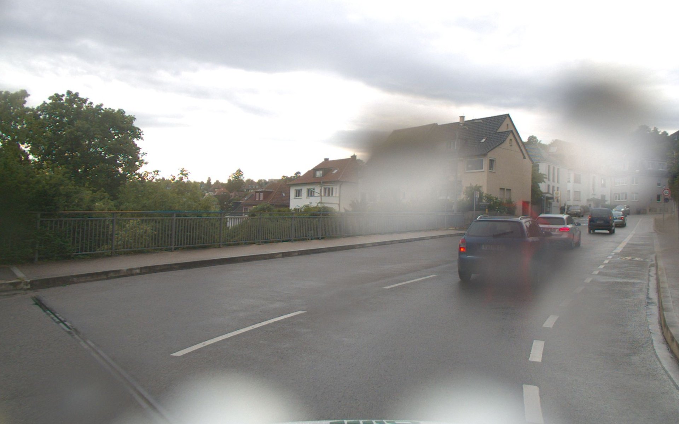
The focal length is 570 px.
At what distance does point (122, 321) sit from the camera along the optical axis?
301 inches

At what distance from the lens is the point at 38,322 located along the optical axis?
24.5 ft

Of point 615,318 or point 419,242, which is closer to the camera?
point 615,318

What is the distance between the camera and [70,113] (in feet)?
115

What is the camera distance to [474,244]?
11.8m

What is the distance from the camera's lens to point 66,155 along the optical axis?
34.4m

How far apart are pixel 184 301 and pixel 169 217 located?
36.5ft

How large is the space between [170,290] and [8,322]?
3.35m

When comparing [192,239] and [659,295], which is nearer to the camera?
[659,295]

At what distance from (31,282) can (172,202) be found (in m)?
8.22

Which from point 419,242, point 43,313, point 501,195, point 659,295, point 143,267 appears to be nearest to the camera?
point 43,313

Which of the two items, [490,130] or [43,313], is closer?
[43,313]

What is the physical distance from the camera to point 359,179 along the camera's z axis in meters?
77.3

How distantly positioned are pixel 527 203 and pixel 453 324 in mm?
66431

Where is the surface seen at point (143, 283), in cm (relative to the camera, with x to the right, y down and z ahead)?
(-415, 147, 1175)

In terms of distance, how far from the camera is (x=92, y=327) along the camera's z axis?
730 centimetres

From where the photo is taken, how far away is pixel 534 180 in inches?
2971

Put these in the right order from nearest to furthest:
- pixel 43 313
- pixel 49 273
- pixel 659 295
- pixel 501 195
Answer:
pixel 43 313
pixel 659 295
pixel 49 273
pixel 501 195

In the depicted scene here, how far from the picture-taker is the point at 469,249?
11845 millimetres

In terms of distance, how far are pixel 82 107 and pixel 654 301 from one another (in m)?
33.9

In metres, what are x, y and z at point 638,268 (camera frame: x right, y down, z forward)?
(8.40, 1.64, 16.37)

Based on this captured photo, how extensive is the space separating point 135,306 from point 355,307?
135 inches

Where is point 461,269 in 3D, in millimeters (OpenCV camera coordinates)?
(2456, 1223, 12015)
